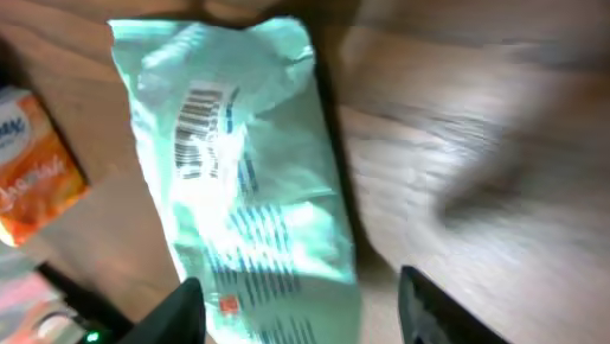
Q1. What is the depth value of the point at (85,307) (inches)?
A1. 21.8

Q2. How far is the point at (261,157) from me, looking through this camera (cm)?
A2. 9.1

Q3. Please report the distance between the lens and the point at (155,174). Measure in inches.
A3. 4.3

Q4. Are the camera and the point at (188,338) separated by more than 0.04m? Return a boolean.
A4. True

